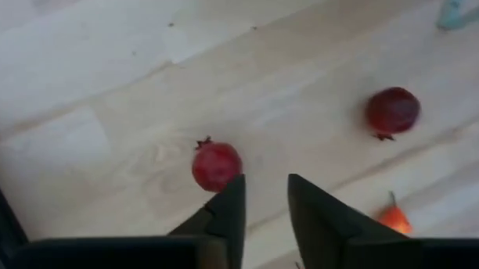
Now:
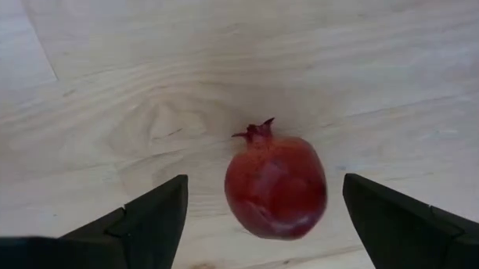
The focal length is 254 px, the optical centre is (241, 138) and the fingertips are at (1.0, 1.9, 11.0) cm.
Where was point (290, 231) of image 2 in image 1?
[220, 178]
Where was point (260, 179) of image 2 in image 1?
[205, 159]
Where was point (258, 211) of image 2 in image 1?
[203, 172]
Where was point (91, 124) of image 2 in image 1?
[125, 162]
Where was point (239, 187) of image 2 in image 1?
[197, 165]
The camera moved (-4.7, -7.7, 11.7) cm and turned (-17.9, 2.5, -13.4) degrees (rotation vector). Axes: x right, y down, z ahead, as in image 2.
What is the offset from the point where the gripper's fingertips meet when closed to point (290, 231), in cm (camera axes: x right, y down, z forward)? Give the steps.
Same point in image 1: (220, 178)
Lens distortion: small
With the camera's turn undone = (220, 178) rotated by (17.9, -2.5, 13.4) degrees = (209, 91)
Disparity in y = 91 - 231 = -140 px
Pixels from centre = 91 - 138 = -47 px
Depth = (focal length * move down - pixels from centre * move ahead) / disparity = (254 * (-7.7) - (-47) * 11.7) / (-140) = (-1955.8 - (-549.9)) / (-140) = -1405.9 / (-140) = 10.0 cm
Right of the camera = (x - centre x) * depth / focal length = (290 - 241) * 10.0 / 254 = 1.9 cm
Down from the camera = (y - centre y) * depth / focal length = (231 - 138) * 10.0 / 254 = 3.7 cm
From the fingertips = (right, down, depth) - fingertips = (1.9, 3.7, 10.0) - (1.0, 1.9, 11.0) = (0.9, 1.8, -1.0) cm
Is that point where the fingertips would close? maybe
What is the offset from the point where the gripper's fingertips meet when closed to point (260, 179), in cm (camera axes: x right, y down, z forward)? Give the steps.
Same point in image 1: (205, 159)
Lens distortion: small
With the camera's turn undone = (205, 159) rotated by (17.9, -2.5, 13.4) degrees = (198, 68)
Disparity in y = 68 - 179 = -111 px
Pixels from centre = 68 - 138 = -70 px
Depth = (focal length * move down - pixels from centre * move ahead) / disparity = (254 * (-7.7) - (-70) * 11.7) / (-111) = (-1955.8 - (-819)) / (-111) = -1136.8 / (-111) = 10.2 cm
Right of the camera = (x - centre x) * depth / focal length = (260 - 241) * 10.2 / 254 = 0.8 cm
Down from the camera = (y - centre y) * depth / focal length = (179 - 138) * 10.2 / 254 = 1.6 cm
From the fingertips = (right, down, depth) - fingertips = (0.8, 1.6, 10.2) - (1.0, 1.9, 11.0) = (-0.2, -0.3, -0.8) cm
Is that point where the fingertips would close? yes
